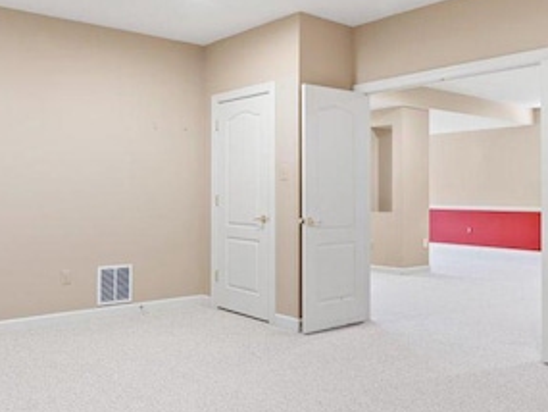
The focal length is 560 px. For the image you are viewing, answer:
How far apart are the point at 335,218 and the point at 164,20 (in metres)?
2.31

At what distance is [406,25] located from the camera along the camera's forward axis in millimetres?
4869

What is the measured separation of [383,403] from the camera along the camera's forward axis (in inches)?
127

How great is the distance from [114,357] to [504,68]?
3524 millimetres

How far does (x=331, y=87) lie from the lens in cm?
504

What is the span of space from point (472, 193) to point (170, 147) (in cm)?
856

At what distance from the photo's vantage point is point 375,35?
510 cm

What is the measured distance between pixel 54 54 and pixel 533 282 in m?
6.52

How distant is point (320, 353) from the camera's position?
420 centimetres

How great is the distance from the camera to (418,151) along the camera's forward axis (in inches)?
352

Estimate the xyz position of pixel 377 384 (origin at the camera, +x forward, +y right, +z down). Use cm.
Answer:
(355, 61, 107)

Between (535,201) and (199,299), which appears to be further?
(535,201)

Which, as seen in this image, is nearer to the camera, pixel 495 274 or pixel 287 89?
pixel 287 89

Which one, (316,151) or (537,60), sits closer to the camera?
(537,60)

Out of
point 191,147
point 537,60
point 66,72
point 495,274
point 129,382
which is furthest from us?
point 495,274

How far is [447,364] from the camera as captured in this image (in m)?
4.01

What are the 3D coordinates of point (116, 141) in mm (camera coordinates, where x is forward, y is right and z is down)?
(5138, -1492, -608)

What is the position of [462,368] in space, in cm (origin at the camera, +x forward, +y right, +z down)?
(393, 122, 107)

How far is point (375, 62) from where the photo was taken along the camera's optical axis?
5.10 m

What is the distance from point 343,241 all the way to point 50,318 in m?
2.61

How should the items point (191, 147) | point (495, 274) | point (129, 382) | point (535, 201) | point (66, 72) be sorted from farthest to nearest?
point (535, 201), point (495, 274), point (191, 147), point (66, 72), point (129, 382)

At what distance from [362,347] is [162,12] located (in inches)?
125

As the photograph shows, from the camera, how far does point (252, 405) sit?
3.10m
